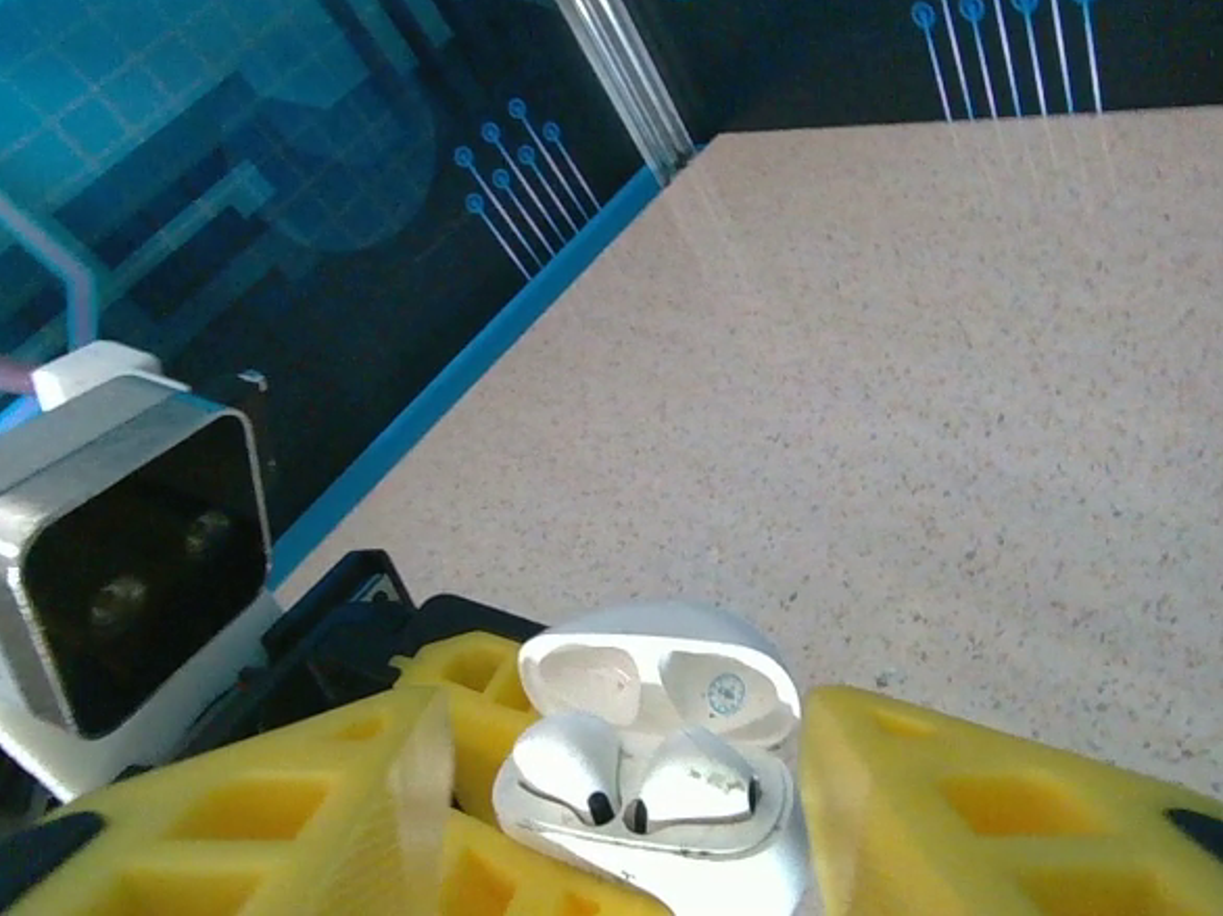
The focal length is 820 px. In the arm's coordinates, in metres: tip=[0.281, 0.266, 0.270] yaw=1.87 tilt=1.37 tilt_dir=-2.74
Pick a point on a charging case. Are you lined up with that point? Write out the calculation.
Charging case: at (654, 666)
Going straight down, the gripper lands at: (732, 837)
Error right in the image ≈ -0.008 m
Error up in the image ≈ 0.025 m
Image right, in the arm's axes = (cos(yaw), sin(yaw)) = (cos(1.87), sin(1.87)) = (-0.295, 0.956)
Image up, in the arm's axes = (-sin(yaw), cos(yaw)) = (-0.956, -0.295)
Move = error right × image right + error up × image up = -0.008 × (-0.295, 0.956) + 0.025 × (-0.956, -0.295) = (-0.022, -0.015) m
New position = tip + move = (0.281, 0.266) + (-0.022, -0.015) = (0.259, 0.251) m
Length of the move = √((-0.022)² + (-0.015)²) = 0.027 m
Lined up (within 0.02 m)? 0.027 ≥ 0.02, so no
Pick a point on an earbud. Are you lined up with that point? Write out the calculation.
Earbud: at (564, 758)
Going straight down, the gripper lands at: (732, 837)
Error right in the image ≈ -0.022 m
Error up in the image ≈ 0.013 m
Image right, in the arm's axes = (cos(yaw), sin(yaw)) = (cos(1.87), sin(1.87)) = (-0.295, 0.956)
Image up, in the arm's axes = (-sin(yaw), cos(yaw)) = (-0.956, -0.295)
Move = error right × image right + error up × image up = -0.022 × (-0.295, 0.956) + 0.013 × (-0.956, -0.295) = (-0.006, -0.025) m
New position = tip + move = (0.281, 0.266) + (-0.006, -0.025) = (0.275, 0.241) m
Length of the move = √((-0.006)² + (-0.025)²) = 0.026 m
Lined up (within 0.02 m)? 0.026 ≥ 0.02, so no
